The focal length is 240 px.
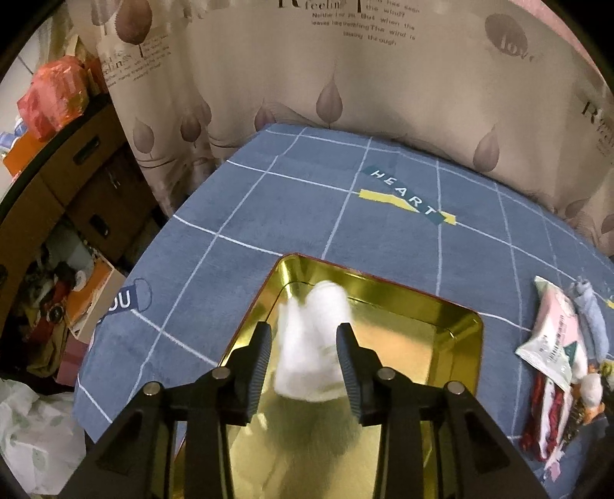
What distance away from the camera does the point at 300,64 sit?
0.943 feet

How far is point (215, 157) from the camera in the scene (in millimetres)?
491

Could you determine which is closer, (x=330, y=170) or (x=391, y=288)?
(x=391, y=288)

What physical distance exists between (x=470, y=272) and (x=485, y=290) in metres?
0.028

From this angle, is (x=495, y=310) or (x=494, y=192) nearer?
(x=495, y=310)

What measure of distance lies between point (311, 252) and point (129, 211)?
69.1cm

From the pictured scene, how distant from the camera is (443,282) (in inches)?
8.41

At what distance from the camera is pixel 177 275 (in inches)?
9.12

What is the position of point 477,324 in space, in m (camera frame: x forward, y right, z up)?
(0.142, 0.135, -0.046)

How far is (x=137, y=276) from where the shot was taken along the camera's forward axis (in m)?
0.223

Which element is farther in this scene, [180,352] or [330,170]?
[330,170]

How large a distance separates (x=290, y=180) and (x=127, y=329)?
0.276 metres

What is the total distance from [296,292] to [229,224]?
123 mm

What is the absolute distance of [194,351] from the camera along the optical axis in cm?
19.0

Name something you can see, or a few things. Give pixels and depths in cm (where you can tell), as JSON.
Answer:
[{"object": "blue cloth", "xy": [269, 215], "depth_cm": 27.5}, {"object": "dark red wrapper", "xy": [538, 415]}]

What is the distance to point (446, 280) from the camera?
21.5cm

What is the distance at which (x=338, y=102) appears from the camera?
0.328 meters

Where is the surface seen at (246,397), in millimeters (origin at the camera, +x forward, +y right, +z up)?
(68, -19, -44)
